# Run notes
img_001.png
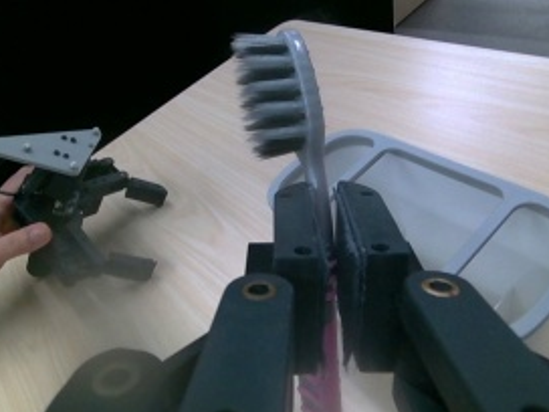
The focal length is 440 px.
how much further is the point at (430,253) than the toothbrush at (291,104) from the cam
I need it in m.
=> Approximately 0.184 m.
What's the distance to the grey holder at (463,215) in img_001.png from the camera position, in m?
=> Approximately 0.235 m.
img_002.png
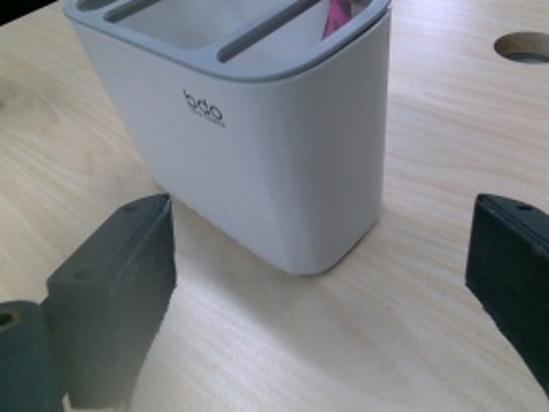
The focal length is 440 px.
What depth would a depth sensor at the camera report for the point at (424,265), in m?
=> Approximately 0.207 m.
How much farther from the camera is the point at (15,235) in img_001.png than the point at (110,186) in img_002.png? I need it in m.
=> 0.060 m.
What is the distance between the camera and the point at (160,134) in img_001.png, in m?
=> Approximately 0.576 m.
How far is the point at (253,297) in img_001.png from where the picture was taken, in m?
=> Approximately 0.069 m.
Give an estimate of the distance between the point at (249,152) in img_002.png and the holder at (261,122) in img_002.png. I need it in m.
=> Approximately 0.017 m.
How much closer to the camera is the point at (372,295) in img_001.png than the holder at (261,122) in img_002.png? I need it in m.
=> 0.063 m.
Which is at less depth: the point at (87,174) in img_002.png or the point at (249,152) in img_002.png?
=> The point at (249,152) in img_002.png.
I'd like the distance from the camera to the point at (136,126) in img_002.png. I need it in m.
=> Approximately 0.230 m.
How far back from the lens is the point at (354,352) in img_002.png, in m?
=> Approximately 0.184 m.
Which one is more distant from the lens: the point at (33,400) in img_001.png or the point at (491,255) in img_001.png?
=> The point at (33,400) in img_001.png.
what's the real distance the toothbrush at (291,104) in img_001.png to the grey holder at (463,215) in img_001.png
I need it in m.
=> Approximately 0.173 m.
